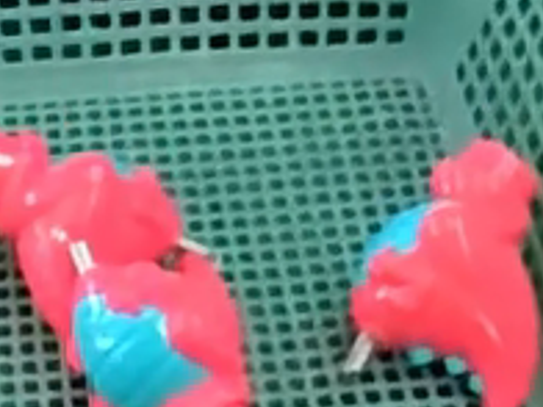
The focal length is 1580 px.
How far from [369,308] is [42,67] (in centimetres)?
15.9

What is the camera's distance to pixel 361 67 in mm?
580

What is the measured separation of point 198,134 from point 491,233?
13.6cm

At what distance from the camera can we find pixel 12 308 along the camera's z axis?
19.81 inches

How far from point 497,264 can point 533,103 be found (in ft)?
0.246

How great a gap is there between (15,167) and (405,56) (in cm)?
17.1

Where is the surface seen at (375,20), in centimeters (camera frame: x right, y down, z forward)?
(3.7, -6.6, 57.7)

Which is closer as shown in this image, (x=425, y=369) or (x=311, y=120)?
(x=425, y=369)

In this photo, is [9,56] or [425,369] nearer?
[425,369]

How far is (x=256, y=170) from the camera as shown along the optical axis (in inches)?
22.59

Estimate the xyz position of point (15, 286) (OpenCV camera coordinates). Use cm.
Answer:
(-8.2, 2.7, 49.9)

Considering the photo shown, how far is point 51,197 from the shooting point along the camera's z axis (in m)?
0.480

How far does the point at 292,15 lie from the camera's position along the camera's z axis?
0.572 meters

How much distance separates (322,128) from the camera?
57.5cm

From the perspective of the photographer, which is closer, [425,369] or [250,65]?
[425,369]

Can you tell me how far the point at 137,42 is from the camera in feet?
1.851

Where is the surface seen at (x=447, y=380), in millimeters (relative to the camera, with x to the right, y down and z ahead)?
(53, 54, 488)

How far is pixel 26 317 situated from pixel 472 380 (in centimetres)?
14.1

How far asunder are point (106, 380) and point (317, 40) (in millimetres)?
178

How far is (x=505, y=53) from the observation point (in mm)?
552

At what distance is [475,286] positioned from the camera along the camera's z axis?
473 millimetres
